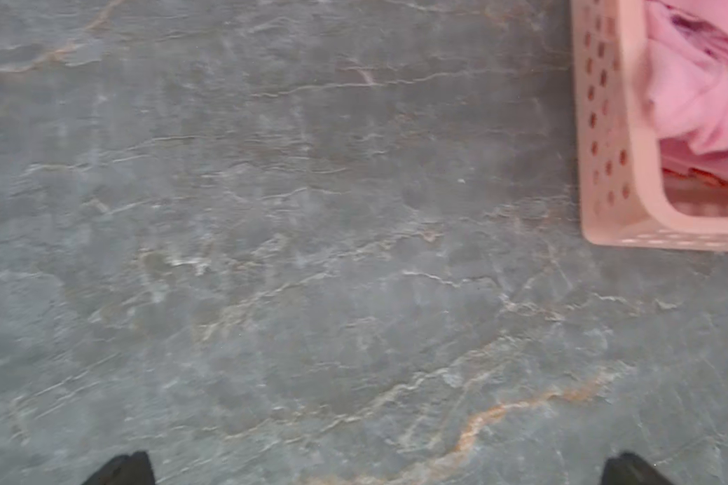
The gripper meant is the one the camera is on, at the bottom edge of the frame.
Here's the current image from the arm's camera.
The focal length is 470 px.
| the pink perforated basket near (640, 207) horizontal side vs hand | Right |
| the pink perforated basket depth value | 19.4 cm |
